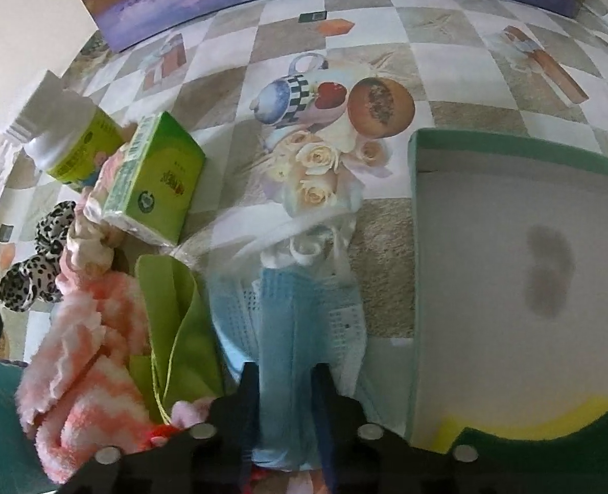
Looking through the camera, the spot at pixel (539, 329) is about 107 mm away.
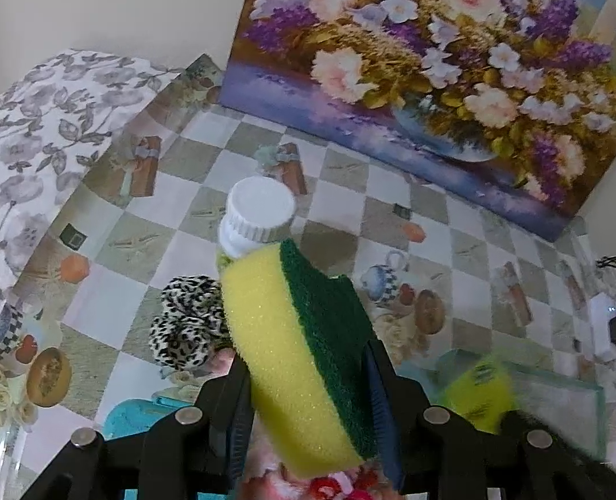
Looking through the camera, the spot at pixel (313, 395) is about 92 mm away.
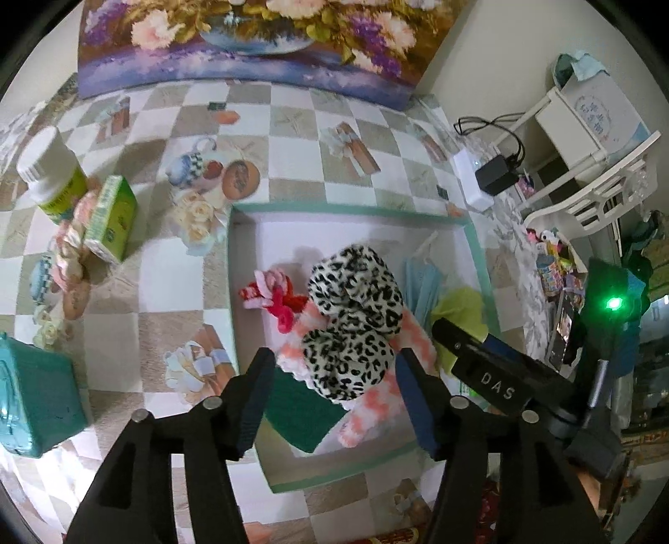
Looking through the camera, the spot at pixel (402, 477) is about 206 mm away.
